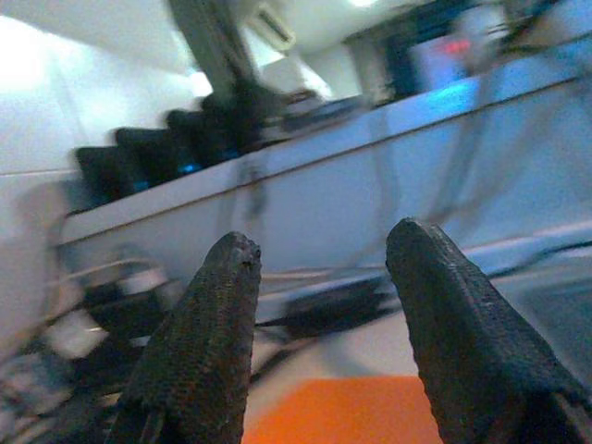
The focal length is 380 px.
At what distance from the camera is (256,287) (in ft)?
0.328

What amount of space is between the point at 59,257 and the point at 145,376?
2.106ft

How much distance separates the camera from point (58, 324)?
1.558ft

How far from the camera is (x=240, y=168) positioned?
1.654ft

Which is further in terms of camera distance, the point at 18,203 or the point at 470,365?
the point at 18,203

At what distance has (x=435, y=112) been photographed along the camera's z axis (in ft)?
1.437

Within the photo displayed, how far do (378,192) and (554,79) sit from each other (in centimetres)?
22.4

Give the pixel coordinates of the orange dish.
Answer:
(342, 411)

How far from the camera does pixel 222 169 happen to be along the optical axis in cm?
51.0

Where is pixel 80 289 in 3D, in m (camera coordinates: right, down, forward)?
(-0.340, 0.097, 0.587)

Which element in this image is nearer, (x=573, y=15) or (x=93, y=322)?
(x=573, y=15)

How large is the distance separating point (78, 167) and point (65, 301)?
234 mm

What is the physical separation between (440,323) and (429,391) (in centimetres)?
1.6

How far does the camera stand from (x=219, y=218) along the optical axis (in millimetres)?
548

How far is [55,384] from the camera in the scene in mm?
531

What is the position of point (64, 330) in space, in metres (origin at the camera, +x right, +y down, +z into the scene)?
(-0.295, 0.129, 0.474)

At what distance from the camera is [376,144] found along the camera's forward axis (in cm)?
46.7

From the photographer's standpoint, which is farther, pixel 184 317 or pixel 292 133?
pixel 292 133
